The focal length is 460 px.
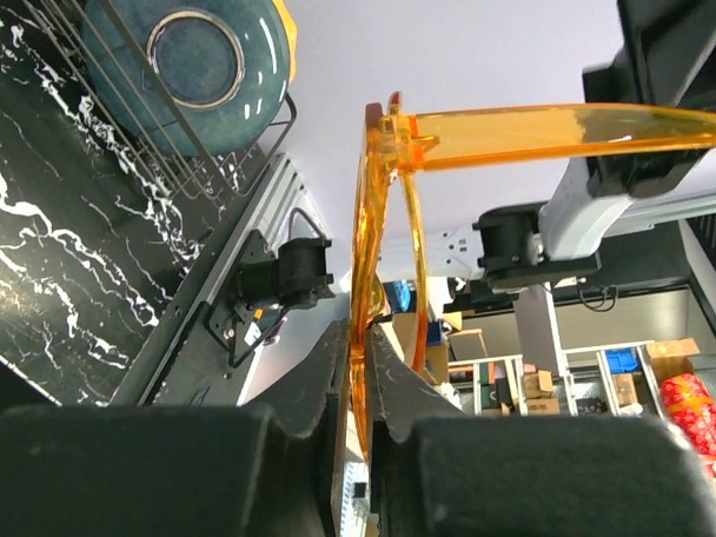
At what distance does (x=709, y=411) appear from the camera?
3.056 m

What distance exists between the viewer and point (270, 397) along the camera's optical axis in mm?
84

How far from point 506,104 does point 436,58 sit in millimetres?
140

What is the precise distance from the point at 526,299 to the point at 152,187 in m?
0.936

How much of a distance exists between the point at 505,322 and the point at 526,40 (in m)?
3.727

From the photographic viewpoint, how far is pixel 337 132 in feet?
2.710

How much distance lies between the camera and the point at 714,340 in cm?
387.3

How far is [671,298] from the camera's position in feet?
14.130

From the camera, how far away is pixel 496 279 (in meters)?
0.545

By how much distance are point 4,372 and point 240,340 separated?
298 millimetres

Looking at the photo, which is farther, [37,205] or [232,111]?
[232,111]

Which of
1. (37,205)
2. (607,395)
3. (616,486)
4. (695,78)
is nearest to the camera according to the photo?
(616,486)

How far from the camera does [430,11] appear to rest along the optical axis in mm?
668

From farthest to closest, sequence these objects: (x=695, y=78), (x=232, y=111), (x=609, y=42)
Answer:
(x=609, y=42) > (x=232, y=111) > (x=695, y=78)

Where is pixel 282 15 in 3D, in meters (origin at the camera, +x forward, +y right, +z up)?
(0.506, -0.084, 0.279)

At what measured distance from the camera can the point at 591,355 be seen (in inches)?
152.86

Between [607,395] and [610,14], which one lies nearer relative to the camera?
[610,14]

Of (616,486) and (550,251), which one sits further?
(550,251)

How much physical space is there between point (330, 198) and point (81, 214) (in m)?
0.540

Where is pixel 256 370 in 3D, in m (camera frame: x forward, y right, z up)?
(0.662, -0.147, -0.147)

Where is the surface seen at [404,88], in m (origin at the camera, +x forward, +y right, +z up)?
(0.755, 0.077, 0.296)

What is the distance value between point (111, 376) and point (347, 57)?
57.2 centimetres

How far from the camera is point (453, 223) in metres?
0.934
